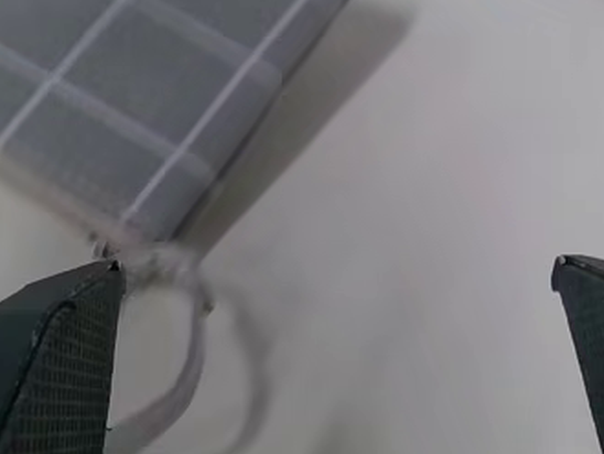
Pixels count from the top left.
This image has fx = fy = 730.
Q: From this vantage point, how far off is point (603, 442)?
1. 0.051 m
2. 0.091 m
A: 2
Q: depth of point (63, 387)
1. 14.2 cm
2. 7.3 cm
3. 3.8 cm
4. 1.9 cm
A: 2
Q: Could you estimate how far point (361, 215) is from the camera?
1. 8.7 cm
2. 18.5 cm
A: 2
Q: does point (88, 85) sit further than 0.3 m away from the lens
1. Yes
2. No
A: 2
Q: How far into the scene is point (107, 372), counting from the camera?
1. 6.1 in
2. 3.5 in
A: 2
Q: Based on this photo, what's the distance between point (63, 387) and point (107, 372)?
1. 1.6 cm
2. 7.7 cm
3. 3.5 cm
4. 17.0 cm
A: 1
